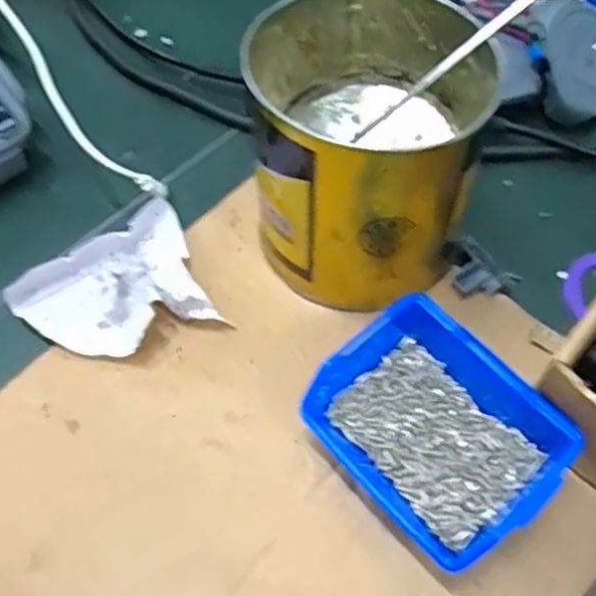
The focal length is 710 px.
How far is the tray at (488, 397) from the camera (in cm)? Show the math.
Edge pixels: (350, 339), (531, 521)
Actual size ~ 12.2 cm
Apparent size = sqrt((531 - 350)**2 + (521 - 339)**2) = 257 px
Distance from the camera = focal length * actual size / apparent size = 710 * 12.2 / 257 = 33.7 cm
